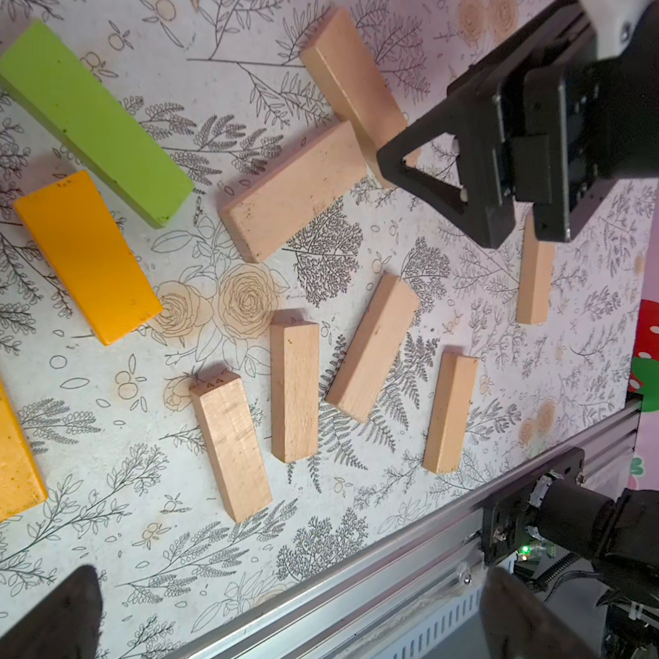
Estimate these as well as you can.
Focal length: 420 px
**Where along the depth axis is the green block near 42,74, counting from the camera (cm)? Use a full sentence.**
Relative to the camera, the green block near 42,74 sits at a depth of 15.2cm.

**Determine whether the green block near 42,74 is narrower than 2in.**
Yes

